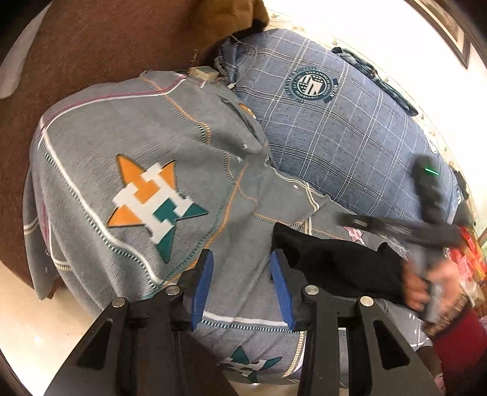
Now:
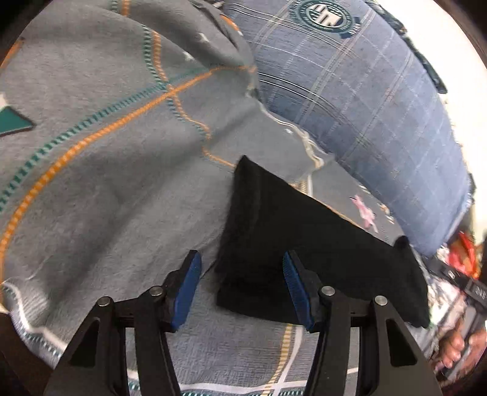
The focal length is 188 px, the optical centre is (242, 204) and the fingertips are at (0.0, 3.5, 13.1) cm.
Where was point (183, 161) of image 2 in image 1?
[247, 220]
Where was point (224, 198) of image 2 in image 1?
[266, 237]
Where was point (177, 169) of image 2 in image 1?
[245, 224]
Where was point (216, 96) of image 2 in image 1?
[252, 177]
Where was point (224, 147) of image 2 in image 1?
[262, 208]
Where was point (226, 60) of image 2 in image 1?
[254, 152]
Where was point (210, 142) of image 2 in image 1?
[256, 207]
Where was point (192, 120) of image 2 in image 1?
[248, 197]
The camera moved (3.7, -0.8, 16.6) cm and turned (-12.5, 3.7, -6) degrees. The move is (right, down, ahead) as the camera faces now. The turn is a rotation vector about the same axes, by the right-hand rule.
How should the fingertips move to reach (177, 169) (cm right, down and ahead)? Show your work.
Same point in image 1: (245, 224)
Lens distortion: small
Corrected for the turn = (245, 224) rotated by (12.5, -3.7, 6) degrees = (233, 182)
Parallax in x = 233 - 177 = 56 px
Pixels from centre = 233 - 242 = -9 px
Depth = (focal length * move right - pixels from centre * move ahead) / parallax = (188 * 3.7 - (-9) * 16.6) / 56 = (695.6 - (-149.4)) / 56 = 845 / 56 = 15.1 cm
Right of the camera ~ -5.5 cm
Down from the camera ~ -3.0 cm
Offset = (right, down, depth) - fingertips = (-5.5, -3.0, 15.1) - (0.0, 3.5, 13.1) = (-5.5, -6.5, 2.0) cm
Between the fingers? no
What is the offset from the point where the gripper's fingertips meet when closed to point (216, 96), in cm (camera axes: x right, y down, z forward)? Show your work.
Same point in image 1: (252, 177)
Lens distortion: too large to triangulate
Depth ~ 19.7 cm
Right of the camera ~ -3.1 cm
Down from the camera ~ -13.0 cm
Offset = (right, down, depth) - fingertips = (-3.1, -13.0, 19.7) - (0.0, 3.5, 13.1) = (-3.1, -16.5, 6.6) cm
Between the fingers? no
